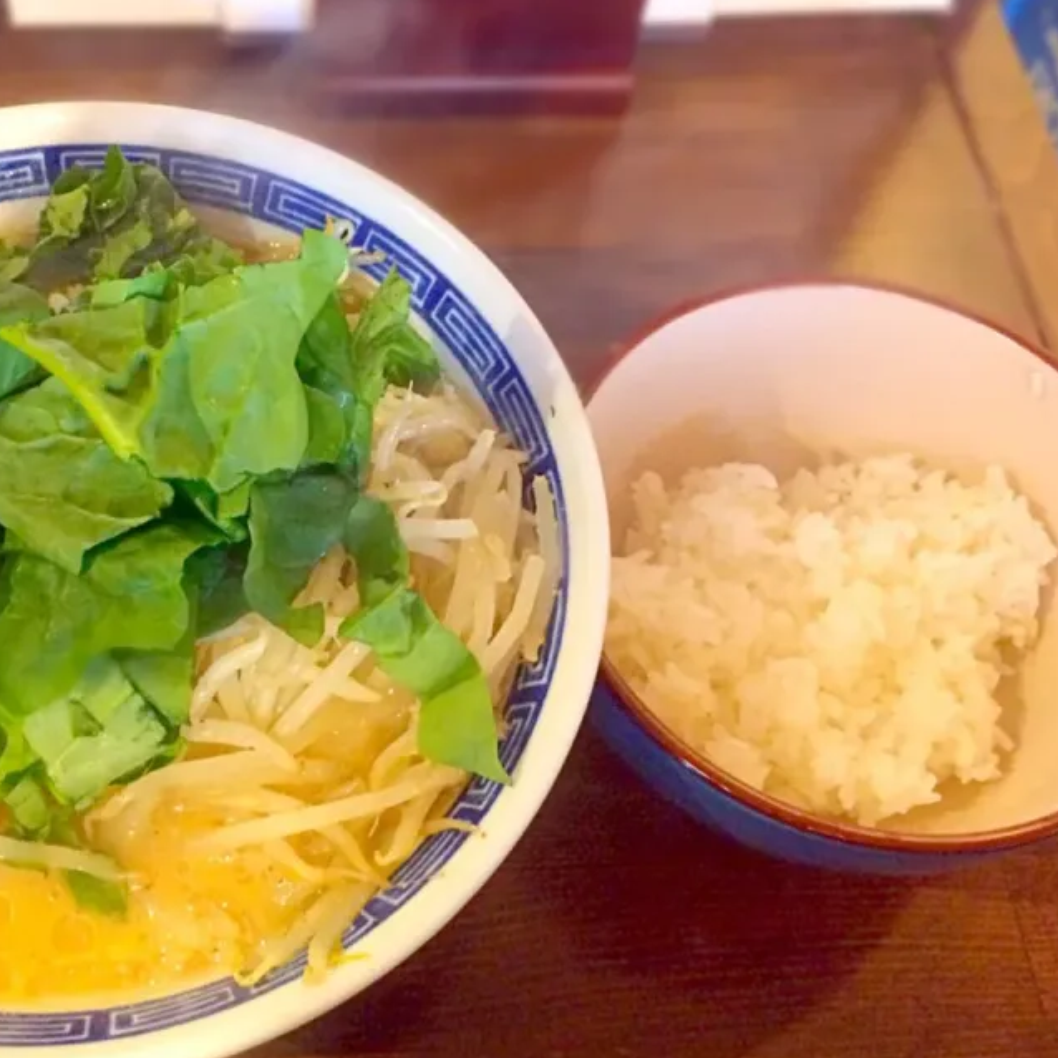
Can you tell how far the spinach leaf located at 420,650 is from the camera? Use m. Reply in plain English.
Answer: From the viewpoint of this photo, the spinach leaf located at 420,650 is 0.409 metres away.
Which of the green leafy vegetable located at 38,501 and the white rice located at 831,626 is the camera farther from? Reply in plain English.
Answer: Between the green leafy vegetable located at 38,501 and the white rice located at 831,626, the greater distance from the camera belongs to the white rice.
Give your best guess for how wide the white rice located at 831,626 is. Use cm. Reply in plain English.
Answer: The real width of the white rice located at 831,626 is roughly 9.3 centimetres.
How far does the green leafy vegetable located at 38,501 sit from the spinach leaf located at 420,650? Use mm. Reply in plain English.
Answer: Going straight from the spinach leaf located at 420,650 to the green leafy vegetable located at 38,501 covers 76 millimetres.
